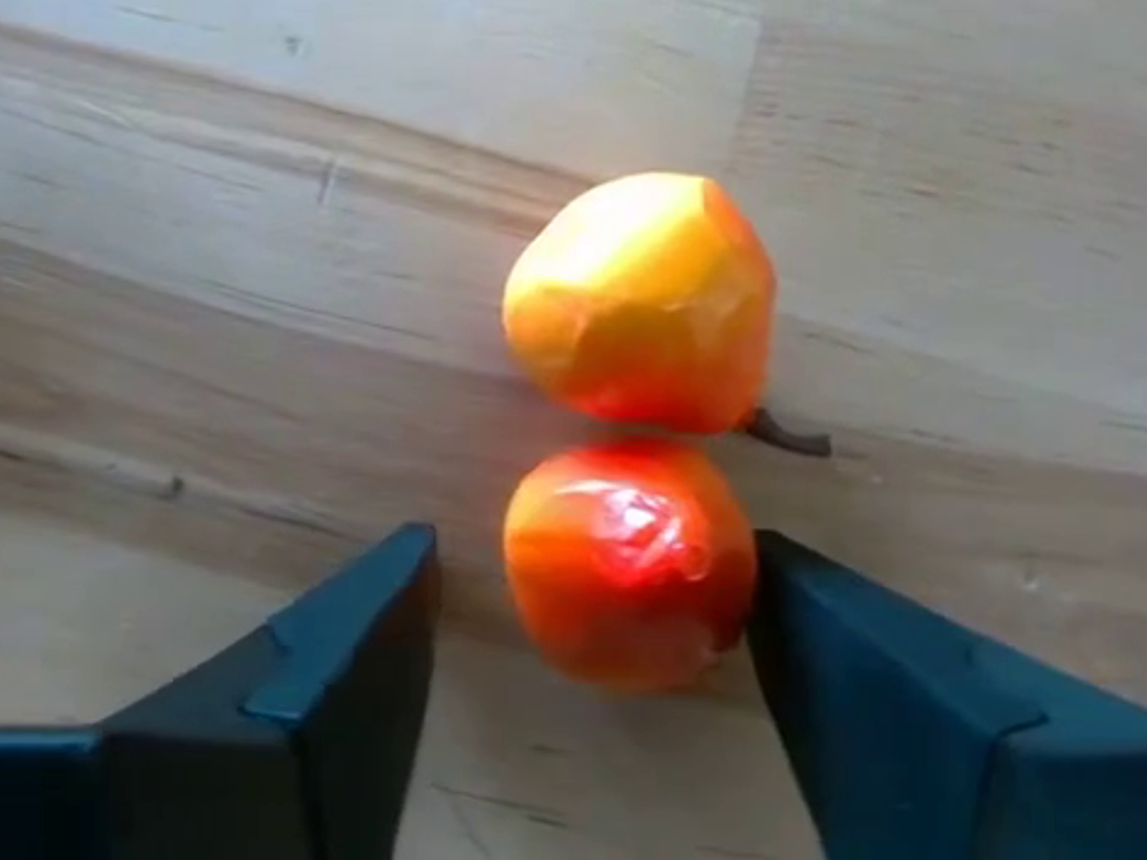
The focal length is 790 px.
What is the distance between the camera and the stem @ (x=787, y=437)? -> 0.107 m.
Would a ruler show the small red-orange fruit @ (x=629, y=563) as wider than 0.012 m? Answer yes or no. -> Yes.
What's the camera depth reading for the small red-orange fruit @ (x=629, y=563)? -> 0.079 m.
